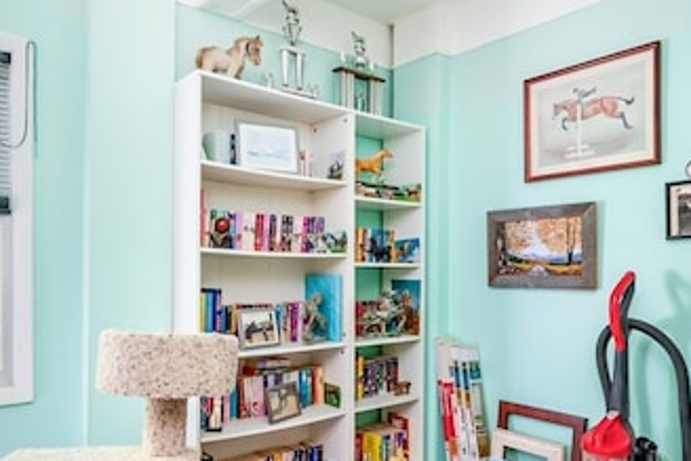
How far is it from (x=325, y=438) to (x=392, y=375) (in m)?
0.52

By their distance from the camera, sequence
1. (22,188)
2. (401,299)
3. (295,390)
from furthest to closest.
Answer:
(401,299)
(295,390)
(22,188)

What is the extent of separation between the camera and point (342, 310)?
2657mm

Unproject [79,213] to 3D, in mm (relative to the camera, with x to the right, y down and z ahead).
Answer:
(-1083, -60, 2211)

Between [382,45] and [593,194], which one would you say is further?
[382,45]

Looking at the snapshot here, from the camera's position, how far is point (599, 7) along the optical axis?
8.48 ft

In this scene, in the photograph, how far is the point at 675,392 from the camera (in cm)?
220

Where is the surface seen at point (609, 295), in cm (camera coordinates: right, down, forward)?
(113, 29, 236)

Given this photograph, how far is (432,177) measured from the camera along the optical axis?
3.12 m

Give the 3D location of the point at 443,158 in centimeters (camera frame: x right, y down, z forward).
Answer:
(54, -38, 313)

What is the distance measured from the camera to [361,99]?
311cm

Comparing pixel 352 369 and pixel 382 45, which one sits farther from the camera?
pixel 382 45

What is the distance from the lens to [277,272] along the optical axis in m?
2.75

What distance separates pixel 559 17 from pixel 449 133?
0.76m

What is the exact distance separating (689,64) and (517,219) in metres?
0.93

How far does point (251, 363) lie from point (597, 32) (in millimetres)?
2183

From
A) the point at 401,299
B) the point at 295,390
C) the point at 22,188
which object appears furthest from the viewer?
the point at 401,299

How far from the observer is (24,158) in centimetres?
210

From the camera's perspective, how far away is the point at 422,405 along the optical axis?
2.93 meters

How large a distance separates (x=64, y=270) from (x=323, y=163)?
133cm

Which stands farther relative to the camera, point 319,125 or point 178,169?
point 319,125

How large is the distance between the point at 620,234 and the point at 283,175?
1.51 meters

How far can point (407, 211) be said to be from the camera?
10.3 feet
